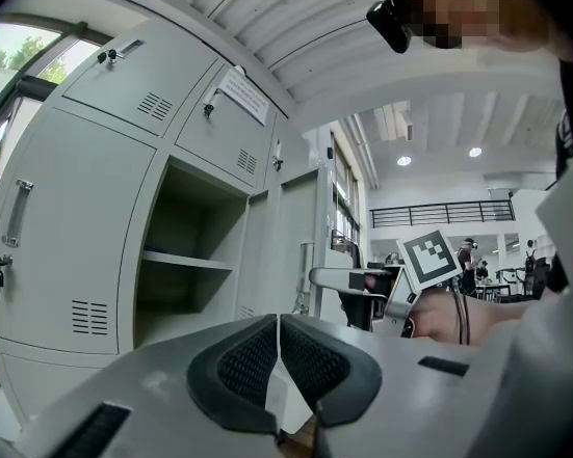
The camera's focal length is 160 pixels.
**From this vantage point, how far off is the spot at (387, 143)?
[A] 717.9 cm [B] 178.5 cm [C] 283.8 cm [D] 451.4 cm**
[D] 451.4 cm

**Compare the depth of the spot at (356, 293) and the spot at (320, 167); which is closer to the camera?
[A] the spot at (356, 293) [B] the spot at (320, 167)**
[A] the spot at (356, 293)

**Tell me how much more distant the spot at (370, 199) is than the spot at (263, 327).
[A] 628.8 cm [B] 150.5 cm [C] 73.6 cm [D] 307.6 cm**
[A] 628.8 cm

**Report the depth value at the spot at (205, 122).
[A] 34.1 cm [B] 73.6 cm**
[A] 34.1 cm

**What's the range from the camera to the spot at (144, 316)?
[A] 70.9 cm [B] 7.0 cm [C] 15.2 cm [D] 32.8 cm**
[D] 32.8 cm

